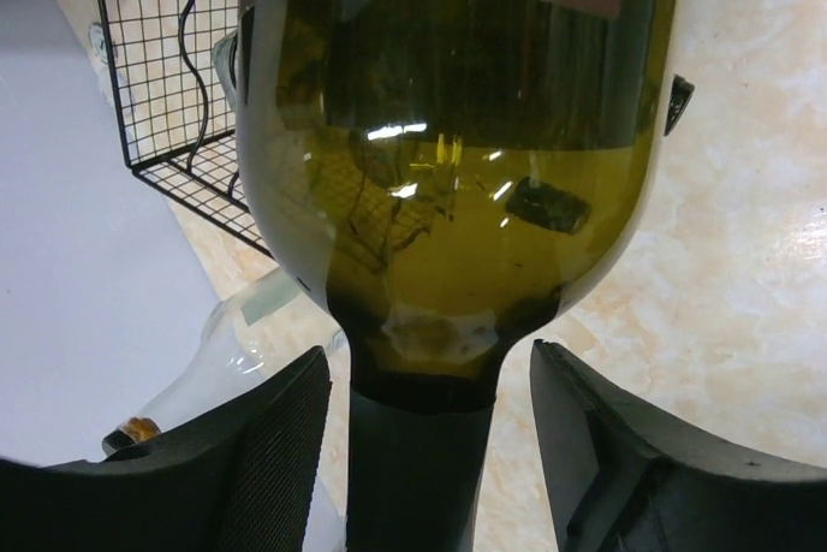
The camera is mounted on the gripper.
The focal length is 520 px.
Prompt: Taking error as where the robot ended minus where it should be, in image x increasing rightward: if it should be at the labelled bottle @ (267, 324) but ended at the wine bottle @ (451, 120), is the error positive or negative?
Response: positive

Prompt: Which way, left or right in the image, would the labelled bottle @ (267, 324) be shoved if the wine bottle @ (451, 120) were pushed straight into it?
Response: left

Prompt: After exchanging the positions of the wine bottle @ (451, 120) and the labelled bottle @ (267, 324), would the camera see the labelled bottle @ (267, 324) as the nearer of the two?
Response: yes

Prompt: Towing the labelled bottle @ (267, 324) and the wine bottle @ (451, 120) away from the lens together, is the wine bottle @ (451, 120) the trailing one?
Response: yes

